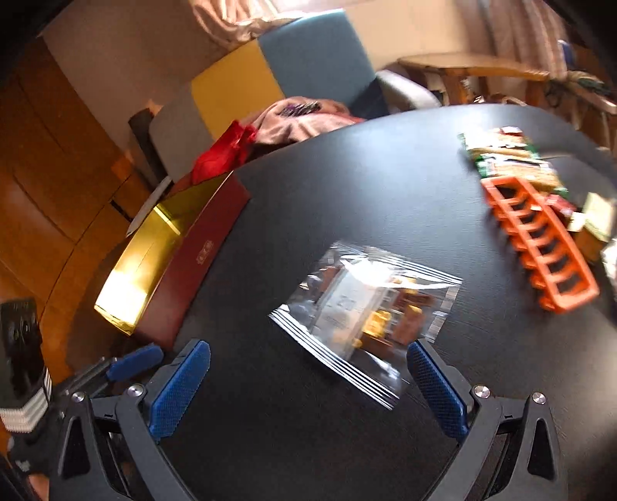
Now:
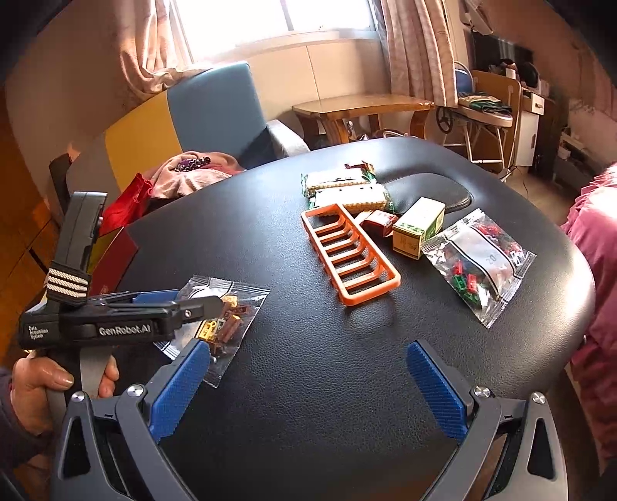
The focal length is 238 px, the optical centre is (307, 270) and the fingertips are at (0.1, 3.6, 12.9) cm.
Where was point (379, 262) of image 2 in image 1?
[571, 260]
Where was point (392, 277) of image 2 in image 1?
[587, 283]
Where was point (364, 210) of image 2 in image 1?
[536, 188]
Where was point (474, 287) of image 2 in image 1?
out of view
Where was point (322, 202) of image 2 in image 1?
[498, 170]
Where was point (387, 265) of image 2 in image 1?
[582, 266]
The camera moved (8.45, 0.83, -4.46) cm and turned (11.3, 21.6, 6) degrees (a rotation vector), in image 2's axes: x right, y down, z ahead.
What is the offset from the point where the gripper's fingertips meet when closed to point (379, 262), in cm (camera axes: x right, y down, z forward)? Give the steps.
Same point in image 1: (571, 260)
Lens distortion: too large to triangulate
Depth by eye ≈ 20.0 cm
Right of the camera ≈ 6.3 cm
Down from the camera ≈ -0.7 cm
Offset = (right, down, depth) - fingertips = (6.3, -0.7, 20.0) - (0.1, 3.6, 12.9) = (6.2, -4.3, 7.1) cm
Would closing now pinch that exact spot? no
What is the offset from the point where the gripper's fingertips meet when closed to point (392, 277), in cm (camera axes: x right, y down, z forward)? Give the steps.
Same point in image 1: (587, 283)
Lens distortion: too large to triangulate
Depth by eye ≈ 18.2 cm
Right of the camera ≈ 6.8 cm
Down from the camera ≈ 0.5 cm
Offset = (right, down, depth) - fingertips = (6.8, 0.5, 18.2) - (0.1, 3.6, 12.9) = (6.7, -3.1, 5.3) cm
Would closing now pinch that exact spot? no
